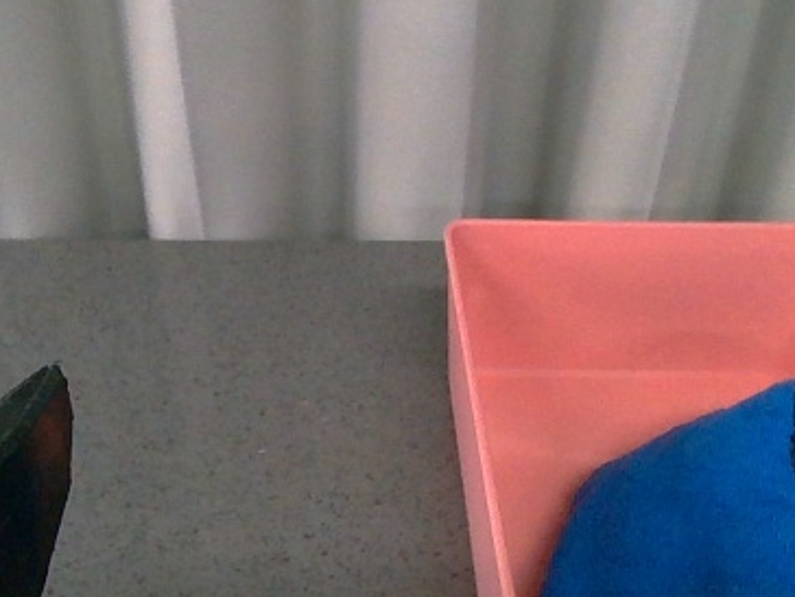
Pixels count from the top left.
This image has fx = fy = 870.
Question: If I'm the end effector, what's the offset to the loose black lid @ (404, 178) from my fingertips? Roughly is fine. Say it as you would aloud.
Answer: Not found

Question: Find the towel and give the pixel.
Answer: (695, 587)

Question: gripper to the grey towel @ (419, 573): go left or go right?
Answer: No grey towel in view

